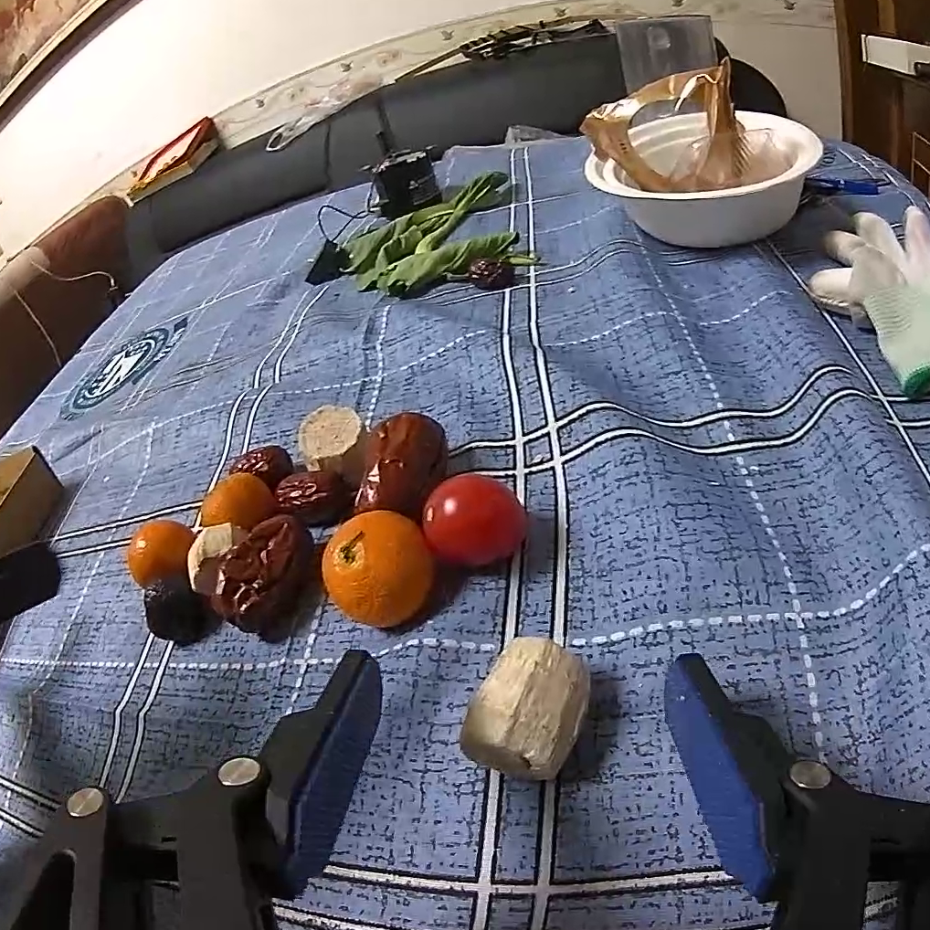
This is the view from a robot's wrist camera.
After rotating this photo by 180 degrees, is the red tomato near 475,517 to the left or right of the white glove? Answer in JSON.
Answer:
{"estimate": "right"}
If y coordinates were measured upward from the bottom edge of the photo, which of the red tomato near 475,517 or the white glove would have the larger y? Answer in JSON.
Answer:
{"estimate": "the white glove"}
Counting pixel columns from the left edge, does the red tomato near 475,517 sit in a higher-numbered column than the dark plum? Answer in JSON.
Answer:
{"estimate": "yes"}
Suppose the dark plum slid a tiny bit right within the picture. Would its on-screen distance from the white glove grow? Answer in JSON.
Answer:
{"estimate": "no"}
